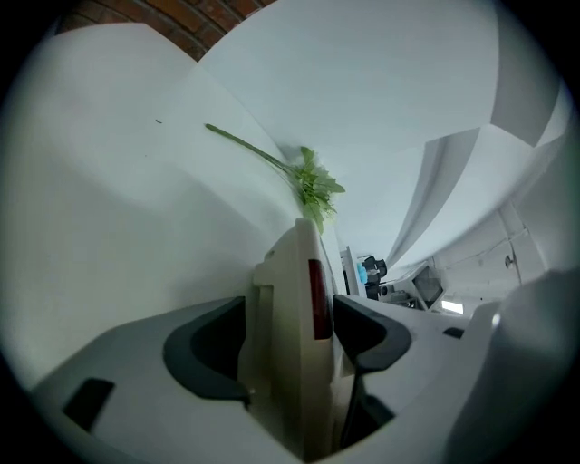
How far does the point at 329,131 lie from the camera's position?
251 mm

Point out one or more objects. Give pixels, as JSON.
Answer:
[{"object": "telephone", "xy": [294, 308]}]

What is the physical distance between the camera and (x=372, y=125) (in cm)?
23.2

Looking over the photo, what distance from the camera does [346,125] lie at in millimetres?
237

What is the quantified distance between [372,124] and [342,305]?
35.4cm

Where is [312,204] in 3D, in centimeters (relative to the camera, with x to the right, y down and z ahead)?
(4.3, -5.6, 27.4)

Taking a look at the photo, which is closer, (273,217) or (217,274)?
(217,274)

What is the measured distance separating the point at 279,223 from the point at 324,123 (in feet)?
0.770

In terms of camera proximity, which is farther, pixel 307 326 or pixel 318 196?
pixel 318 196

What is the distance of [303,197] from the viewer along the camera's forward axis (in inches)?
10.97

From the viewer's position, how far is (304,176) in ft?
0.876

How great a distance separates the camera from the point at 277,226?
0.176 m

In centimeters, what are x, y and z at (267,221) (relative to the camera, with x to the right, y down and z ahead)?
(-2.8, -1.2, 15.9)

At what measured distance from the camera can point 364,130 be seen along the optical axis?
0.798 ft

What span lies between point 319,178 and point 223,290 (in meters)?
0.258

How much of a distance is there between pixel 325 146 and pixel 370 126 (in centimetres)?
11.3

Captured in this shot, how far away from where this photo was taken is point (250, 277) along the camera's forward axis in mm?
113

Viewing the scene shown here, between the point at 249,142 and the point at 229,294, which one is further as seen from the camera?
the point at 249,142
